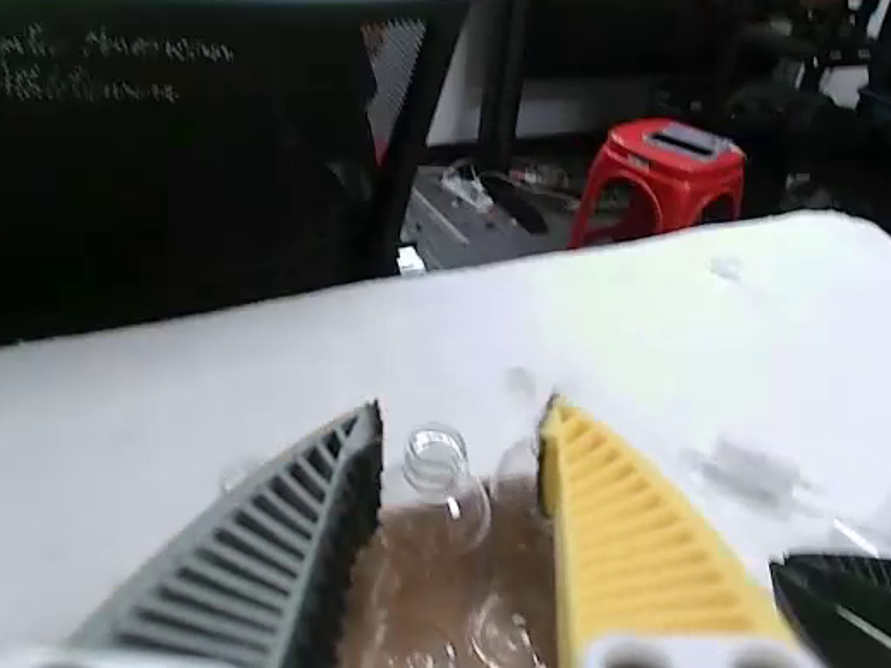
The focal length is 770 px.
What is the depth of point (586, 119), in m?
2.407
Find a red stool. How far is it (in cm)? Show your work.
Position in the image: (685, 170)
Edges: (585, 189), (744, 158)
Span in pixels = √((744 − 585)² + (189 − 158)²) = 162 px
Real span ≈ 33.3 cm
Distance = focal length × real span ÷ span in pixels = 770 × 33.3 ÷ 162 = 158.3 cm
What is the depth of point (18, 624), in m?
0.300
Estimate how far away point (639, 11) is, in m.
2.147
